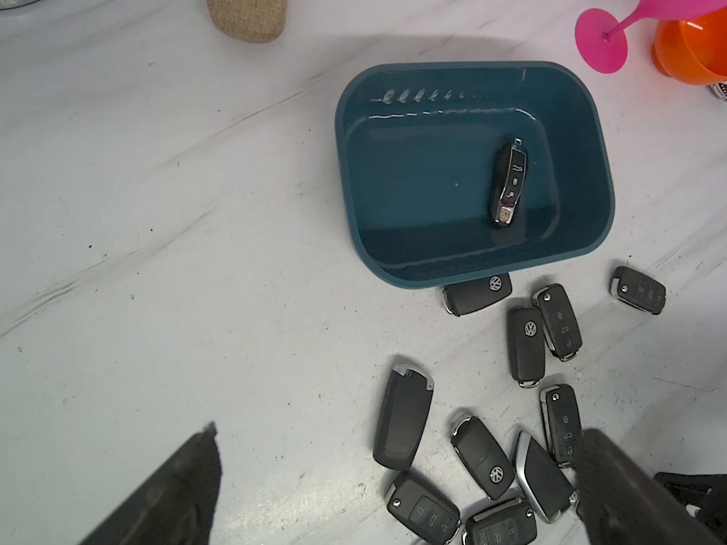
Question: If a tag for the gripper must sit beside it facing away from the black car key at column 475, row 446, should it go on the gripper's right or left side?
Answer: Left

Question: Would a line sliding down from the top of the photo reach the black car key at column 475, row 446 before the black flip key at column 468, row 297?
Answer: No

